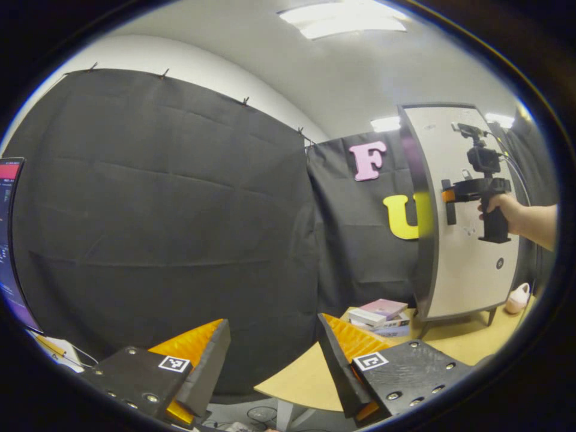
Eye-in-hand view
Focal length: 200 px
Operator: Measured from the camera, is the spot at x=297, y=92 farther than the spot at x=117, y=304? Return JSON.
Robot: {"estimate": true}
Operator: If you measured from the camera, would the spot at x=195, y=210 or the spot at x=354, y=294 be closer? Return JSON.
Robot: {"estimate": "spot at x=195, y=210"}
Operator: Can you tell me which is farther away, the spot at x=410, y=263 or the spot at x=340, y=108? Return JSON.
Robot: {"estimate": "spot at x=340, y=108"}
